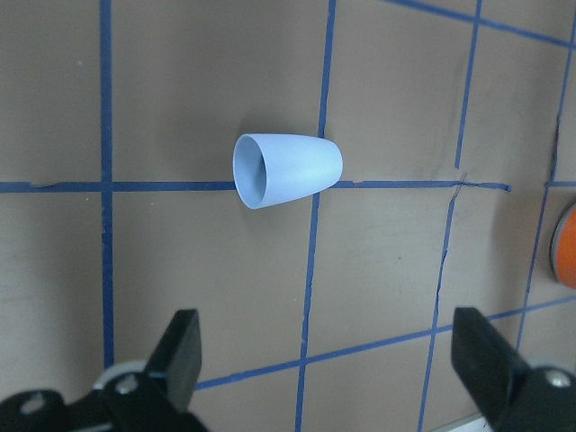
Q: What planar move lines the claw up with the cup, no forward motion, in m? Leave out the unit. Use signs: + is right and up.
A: [-0.03, 0.03]
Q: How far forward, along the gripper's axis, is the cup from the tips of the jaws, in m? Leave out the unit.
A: 0.27
